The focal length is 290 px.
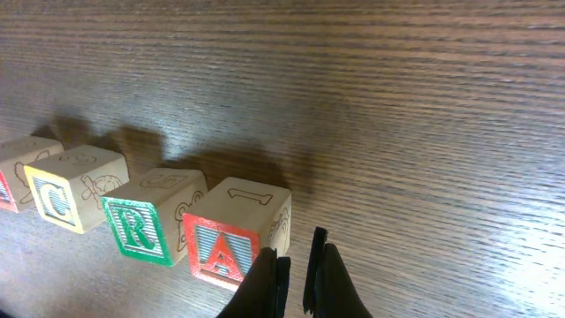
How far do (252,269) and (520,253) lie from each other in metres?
0.087

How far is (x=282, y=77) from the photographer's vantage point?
100mm

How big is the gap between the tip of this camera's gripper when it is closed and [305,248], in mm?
32

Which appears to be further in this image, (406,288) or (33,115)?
(33,115)

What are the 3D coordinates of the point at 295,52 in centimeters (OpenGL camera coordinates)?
(0.5, 3.5, -9.5)

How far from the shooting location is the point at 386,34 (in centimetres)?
8.4

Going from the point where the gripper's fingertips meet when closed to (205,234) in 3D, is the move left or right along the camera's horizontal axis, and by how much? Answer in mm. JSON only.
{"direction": "left", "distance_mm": 26}

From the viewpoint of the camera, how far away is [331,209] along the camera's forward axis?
0.368 feet

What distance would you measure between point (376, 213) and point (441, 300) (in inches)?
1.71

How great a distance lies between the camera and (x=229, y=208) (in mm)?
104

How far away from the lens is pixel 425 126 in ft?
0.291

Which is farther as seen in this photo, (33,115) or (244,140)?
(33,115)

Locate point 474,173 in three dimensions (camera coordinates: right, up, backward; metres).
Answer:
(0.060, -0.005, -0.088)

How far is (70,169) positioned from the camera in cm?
12.8

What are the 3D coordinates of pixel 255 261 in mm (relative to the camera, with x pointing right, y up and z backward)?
(-7, -28, -79)

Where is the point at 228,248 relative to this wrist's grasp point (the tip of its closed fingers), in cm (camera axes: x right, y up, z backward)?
(-1.8, 0.3, -0.5)

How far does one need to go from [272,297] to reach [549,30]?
94 millimetres

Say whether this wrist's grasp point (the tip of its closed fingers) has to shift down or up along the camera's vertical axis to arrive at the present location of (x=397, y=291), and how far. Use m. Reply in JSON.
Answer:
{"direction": "down", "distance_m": 0.019}

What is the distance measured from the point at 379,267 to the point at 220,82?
0.096 metres

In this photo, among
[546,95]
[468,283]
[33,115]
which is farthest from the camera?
[33,115]

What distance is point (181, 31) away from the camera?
10.8cm

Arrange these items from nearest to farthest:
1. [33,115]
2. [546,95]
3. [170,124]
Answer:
[546,95]
[170,124]
[33,115]

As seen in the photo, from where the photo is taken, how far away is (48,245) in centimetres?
21.7

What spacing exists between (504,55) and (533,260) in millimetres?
66

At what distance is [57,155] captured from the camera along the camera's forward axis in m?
0.139

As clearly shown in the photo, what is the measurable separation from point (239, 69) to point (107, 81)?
7.1cm

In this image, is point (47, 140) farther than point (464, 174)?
Yes
